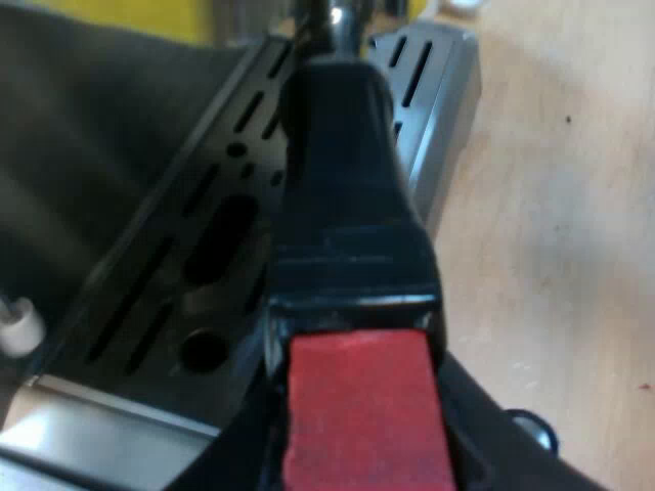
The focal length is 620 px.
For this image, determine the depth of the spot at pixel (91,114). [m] 0.236
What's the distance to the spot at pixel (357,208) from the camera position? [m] 0.100
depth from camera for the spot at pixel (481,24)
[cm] 50.8
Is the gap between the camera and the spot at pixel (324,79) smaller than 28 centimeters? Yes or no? yes
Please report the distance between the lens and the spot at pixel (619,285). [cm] 34.1
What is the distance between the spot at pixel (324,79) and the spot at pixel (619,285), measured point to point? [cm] 27.1
